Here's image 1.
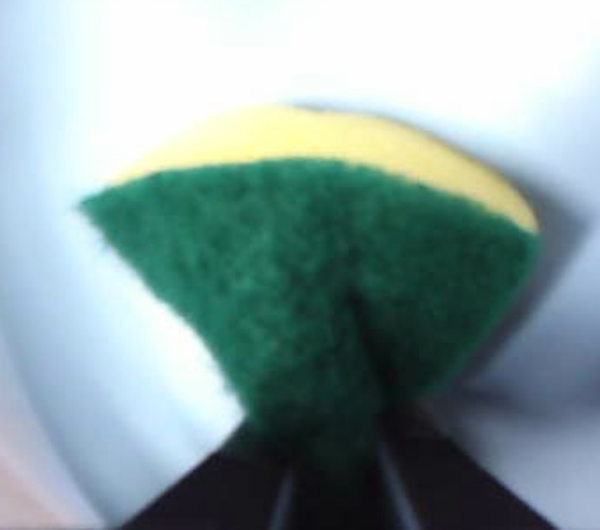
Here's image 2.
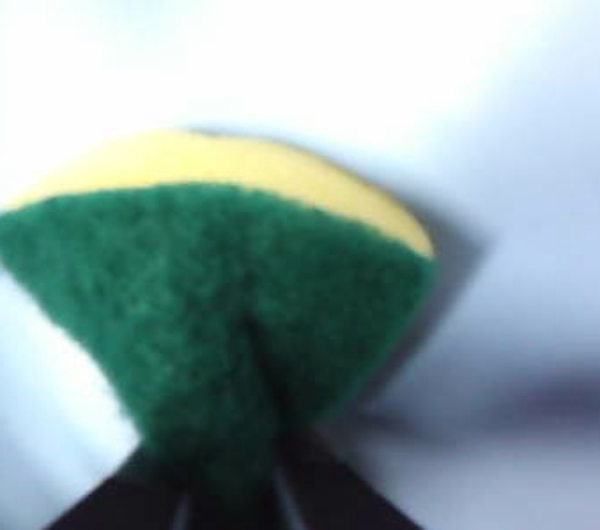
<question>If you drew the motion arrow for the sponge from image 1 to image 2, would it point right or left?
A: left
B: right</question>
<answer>A: left</answer>
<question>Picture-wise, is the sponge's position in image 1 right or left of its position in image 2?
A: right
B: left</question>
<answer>A: right</answer>
